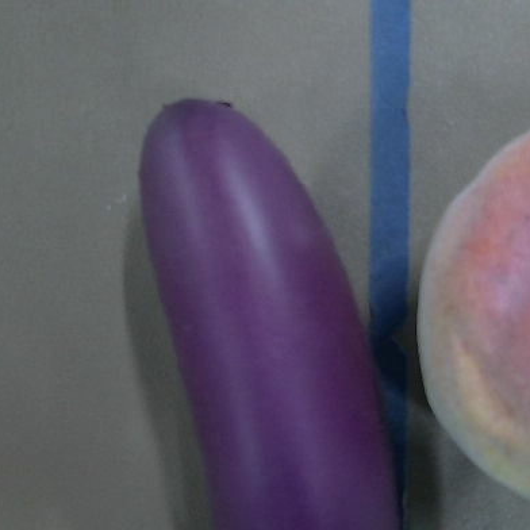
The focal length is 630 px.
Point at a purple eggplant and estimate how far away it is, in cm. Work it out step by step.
Pixel: (268, 334)
Edge pixels: (188, 394), (371, 359)
Span in the image = √((371 − 188)² + (394 − 359)²) = 186 px
Actual span ≈ 4.4 cm
Distance = focal length × actual span ÷ span in the image = 630 × 4.4 ÷ 186 = 14.9 cm
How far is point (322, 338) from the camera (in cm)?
13.8
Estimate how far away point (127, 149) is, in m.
0.19
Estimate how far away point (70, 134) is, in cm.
19.0
